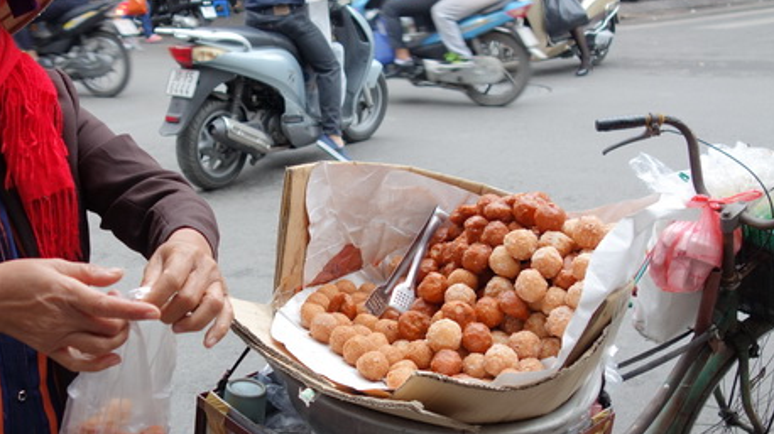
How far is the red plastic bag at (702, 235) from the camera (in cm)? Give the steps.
Opposite edges: (737, 193), (678, 293)
True size ≈ 24.7 cm
Size in pixels = sqrt((737 - 678)^2 + (293 - 193)^2) = 116 px
Focal length ≈ 1040 px
Depth = focal length * true size / size in pixels = 1040 * 24.7 / 116 = 221.4 cm
